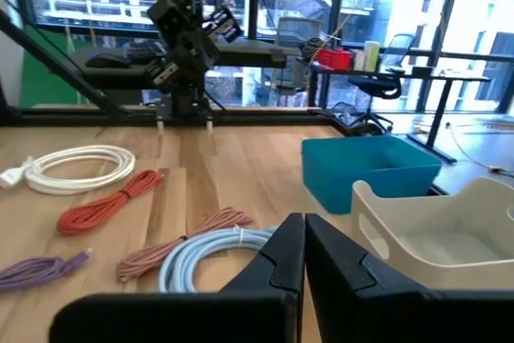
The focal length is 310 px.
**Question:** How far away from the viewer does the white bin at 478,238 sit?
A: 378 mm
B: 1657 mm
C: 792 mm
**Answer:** A

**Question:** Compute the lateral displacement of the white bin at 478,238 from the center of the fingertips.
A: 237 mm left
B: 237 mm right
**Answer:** B

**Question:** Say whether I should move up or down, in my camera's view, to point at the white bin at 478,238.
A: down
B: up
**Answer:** A

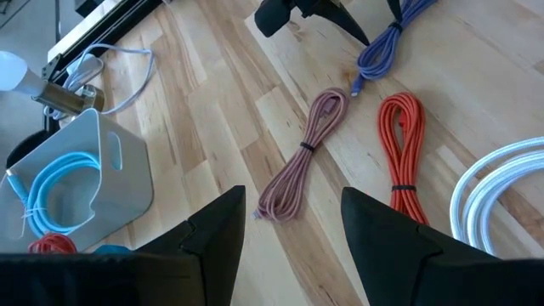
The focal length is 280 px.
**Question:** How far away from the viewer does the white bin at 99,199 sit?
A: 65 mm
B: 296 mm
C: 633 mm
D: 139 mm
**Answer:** B

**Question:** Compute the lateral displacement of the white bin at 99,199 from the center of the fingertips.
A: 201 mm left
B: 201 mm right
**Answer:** A

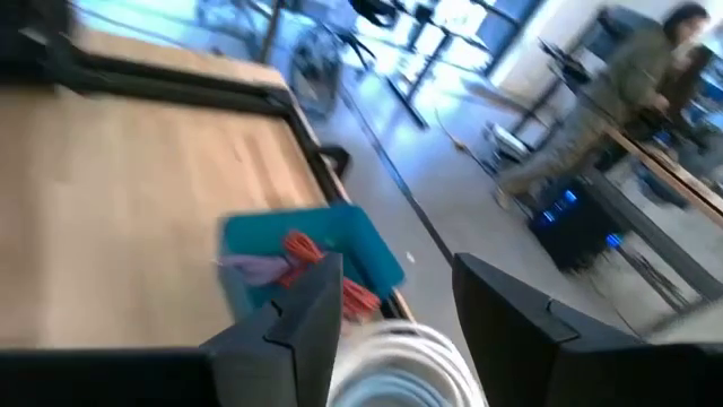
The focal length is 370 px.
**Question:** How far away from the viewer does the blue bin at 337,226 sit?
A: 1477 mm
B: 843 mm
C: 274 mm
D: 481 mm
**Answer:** D

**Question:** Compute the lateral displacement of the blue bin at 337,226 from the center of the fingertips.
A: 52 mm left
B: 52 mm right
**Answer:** A

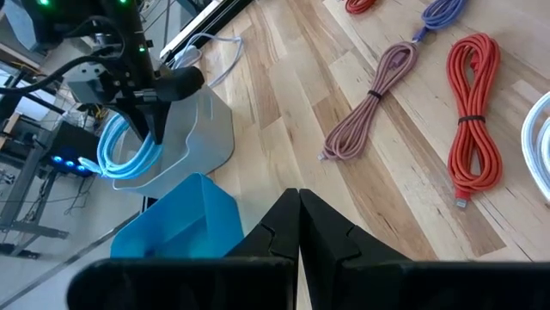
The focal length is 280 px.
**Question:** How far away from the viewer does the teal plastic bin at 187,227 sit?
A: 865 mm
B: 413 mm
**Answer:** B

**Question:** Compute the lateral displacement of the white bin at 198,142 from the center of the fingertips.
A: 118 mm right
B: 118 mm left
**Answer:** B

